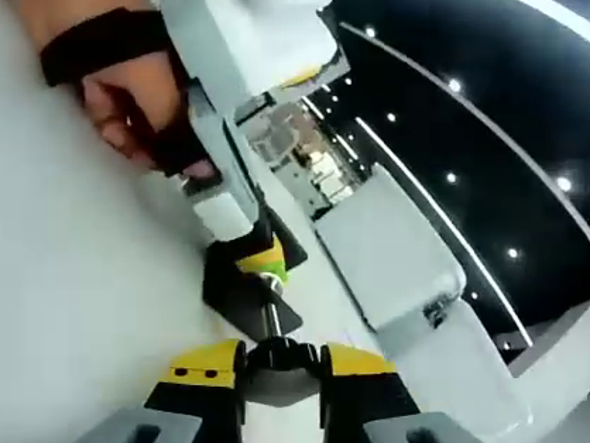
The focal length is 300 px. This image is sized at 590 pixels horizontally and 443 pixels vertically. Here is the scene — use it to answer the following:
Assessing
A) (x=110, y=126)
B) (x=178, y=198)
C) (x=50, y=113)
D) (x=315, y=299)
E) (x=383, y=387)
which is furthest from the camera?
(x=315, y=299)

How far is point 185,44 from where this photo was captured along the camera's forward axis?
3.88 inches

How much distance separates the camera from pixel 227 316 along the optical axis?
157 mm

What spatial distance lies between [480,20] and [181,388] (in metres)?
3.19

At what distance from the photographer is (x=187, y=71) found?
10.9 centimetres

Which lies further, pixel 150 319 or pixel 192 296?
pixel 192 296

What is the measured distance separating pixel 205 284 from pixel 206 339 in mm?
36

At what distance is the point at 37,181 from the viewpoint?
0.259ft

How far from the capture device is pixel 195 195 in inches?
5.25

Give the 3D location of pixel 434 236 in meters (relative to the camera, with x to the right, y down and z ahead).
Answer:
(0.354, 0.042, 0.701)

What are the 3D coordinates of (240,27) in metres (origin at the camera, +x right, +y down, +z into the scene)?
(-0.021, -0.077, 0.099)

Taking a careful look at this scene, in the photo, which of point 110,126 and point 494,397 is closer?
point 110,126

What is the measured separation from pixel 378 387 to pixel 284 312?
0.268 ft

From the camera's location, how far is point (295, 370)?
0.313ft

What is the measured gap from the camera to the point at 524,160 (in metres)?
2.23

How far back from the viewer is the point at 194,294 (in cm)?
14.6

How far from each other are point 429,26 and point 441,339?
3.35 metres

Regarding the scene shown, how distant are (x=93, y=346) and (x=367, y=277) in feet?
2.46

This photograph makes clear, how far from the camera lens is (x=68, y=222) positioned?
0.289 feet

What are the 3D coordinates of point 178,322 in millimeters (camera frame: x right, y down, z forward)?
(-52, 46, 121)

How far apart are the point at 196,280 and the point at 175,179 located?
8.5cm

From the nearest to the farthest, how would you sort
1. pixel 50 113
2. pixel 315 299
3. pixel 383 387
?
pixel 383 387 → pixel 50 113 → pixel 315 299
